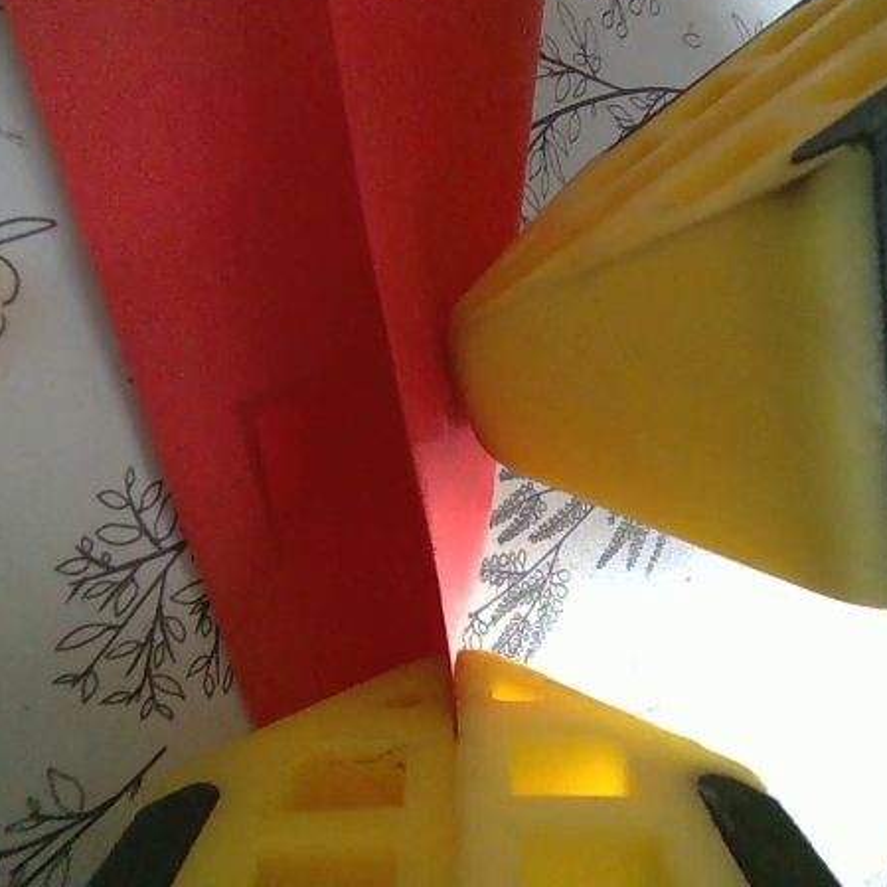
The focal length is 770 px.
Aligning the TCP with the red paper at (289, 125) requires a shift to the left.
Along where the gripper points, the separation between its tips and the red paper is 0.018 meters.
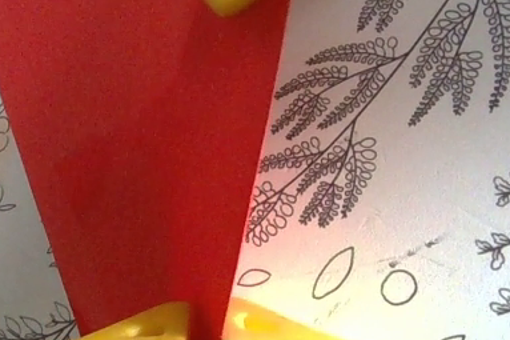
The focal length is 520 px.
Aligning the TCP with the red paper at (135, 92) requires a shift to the left.
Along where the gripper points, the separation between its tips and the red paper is 0.035 meters.
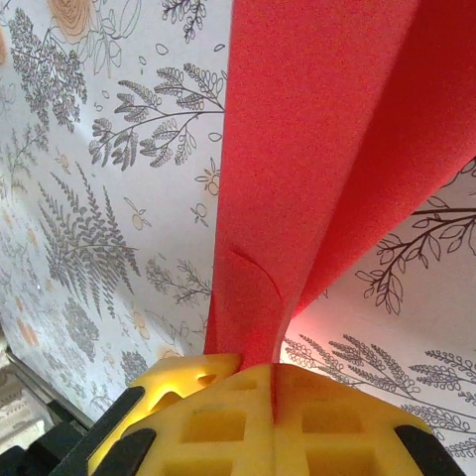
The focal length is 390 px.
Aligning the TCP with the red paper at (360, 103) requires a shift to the right.
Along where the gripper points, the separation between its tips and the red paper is 0.022 meters.
